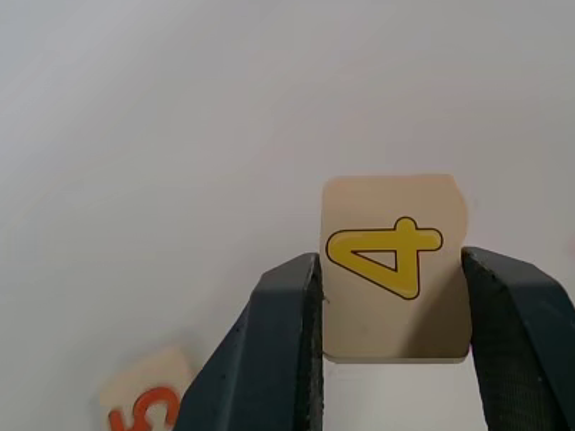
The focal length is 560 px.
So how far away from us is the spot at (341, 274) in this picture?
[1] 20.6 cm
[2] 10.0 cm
2
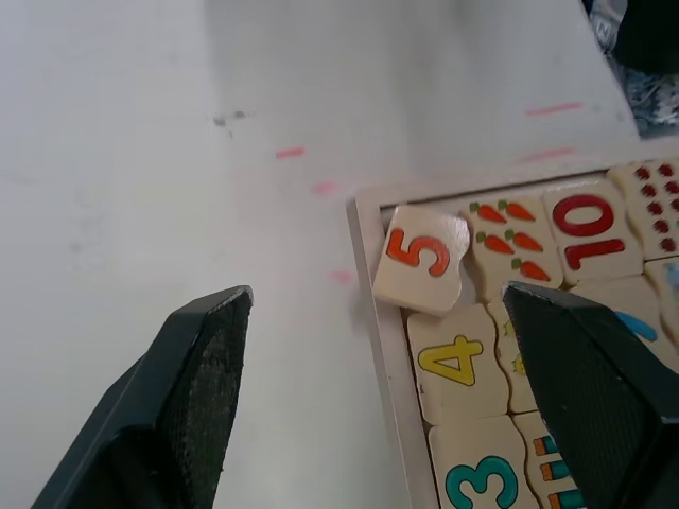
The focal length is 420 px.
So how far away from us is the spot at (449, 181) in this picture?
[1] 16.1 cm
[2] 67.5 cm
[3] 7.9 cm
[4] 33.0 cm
1
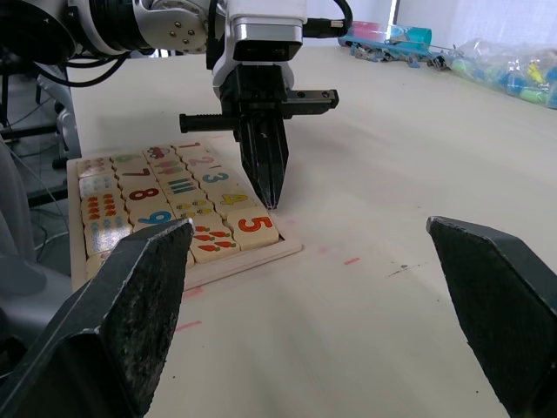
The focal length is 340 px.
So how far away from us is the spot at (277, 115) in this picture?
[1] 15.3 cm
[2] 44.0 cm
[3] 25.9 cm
3
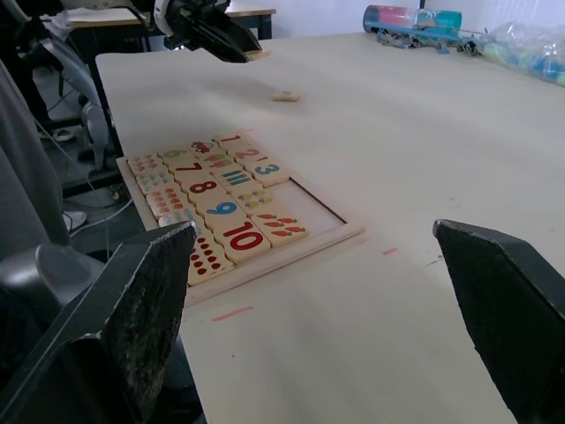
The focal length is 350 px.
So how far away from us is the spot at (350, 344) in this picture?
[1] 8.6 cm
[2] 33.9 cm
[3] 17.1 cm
3
